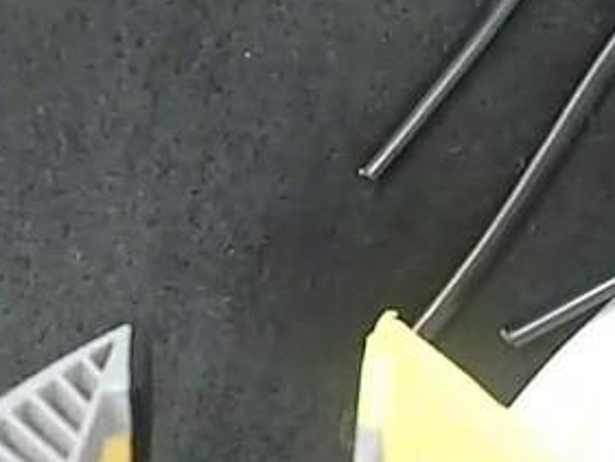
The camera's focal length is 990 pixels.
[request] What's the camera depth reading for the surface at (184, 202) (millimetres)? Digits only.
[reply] 155
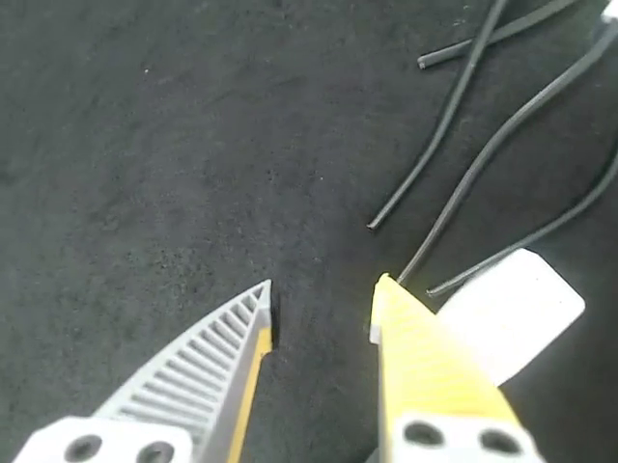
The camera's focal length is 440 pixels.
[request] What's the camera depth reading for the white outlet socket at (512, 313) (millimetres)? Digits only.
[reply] 161
